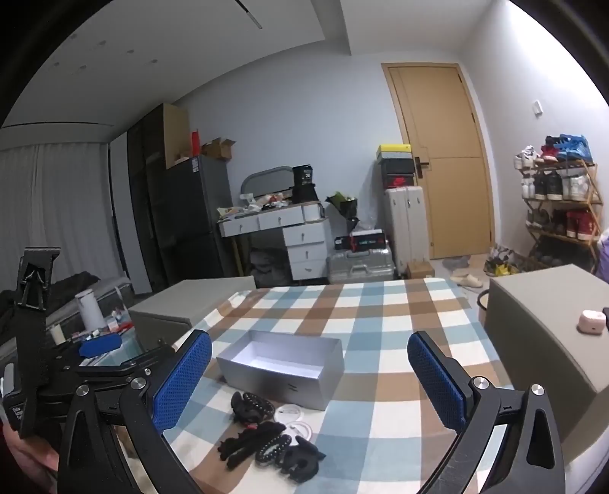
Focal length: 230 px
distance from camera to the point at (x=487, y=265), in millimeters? The point at (x=487, y=265) sits about 1541mm away.
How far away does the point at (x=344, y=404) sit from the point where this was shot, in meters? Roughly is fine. That's 0.29m.
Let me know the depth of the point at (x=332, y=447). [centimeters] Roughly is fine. 21cm, roughly.
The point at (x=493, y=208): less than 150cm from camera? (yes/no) No
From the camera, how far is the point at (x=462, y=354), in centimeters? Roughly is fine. About 31cm from the camera.
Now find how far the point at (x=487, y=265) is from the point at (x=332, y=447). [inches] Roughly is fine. About 77in apart.
